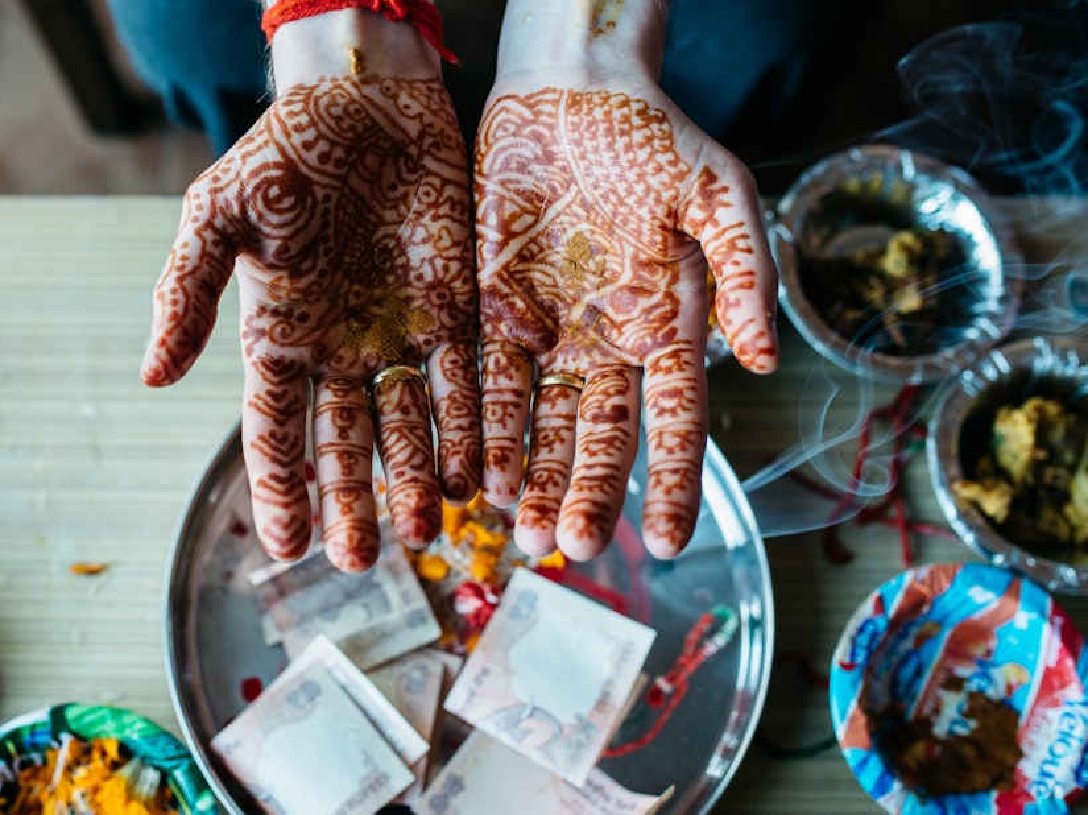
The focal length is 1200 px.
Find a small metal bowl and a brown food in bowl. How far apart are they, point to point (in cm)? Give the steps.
Small metal bowl: at (868, 224), depth ≈ 52.8 cm
Brown food in bowl: at (955, 749), depth ≈ 44.7 cm
Gap in the image plane ≈ 20.5 cm
Depth gap = 52.8 - 44.7 = 8.1 cm
Straight-line distance = sqrt(gap in the image plane^2 + depth gap^2) = sqrt(20.5^2 + 8.1^2) = 22.0 cm
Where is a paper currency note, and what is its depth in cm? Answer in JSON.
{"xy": [551, 674], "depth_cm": 44.8}
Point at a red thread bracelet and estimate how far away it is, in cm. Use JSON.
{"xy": [363, 0], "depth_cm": 44.0}
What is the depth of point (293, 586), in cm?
46.5
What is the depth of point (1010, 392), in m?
0.485
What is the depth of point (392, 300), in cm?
42.3
